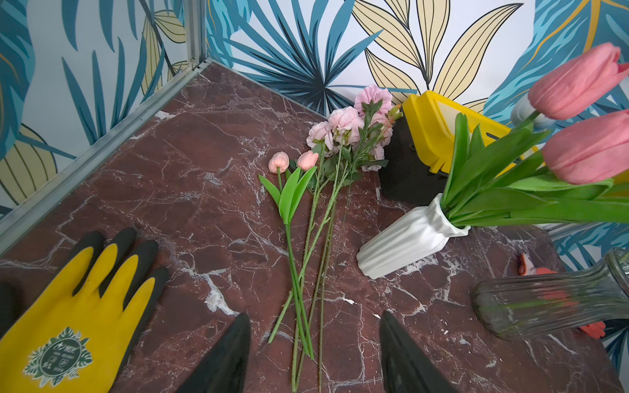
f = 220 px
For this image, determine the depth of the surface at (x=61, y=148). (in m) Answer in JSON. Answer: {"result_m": 0.33}
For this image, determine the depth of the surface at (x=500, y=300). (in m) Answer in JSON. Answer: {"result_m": 0.41}
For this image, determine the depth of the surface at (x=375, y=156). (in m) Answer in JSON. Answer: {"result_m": 0.49}
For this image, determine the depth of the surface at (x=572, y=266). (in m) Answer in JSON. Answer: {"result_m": 0.69}
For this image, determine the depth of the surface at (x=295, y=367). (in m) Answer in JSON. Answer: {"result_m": 0.28}
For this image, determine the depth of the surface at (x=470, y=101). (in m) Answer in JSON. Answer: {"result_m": 0.53}
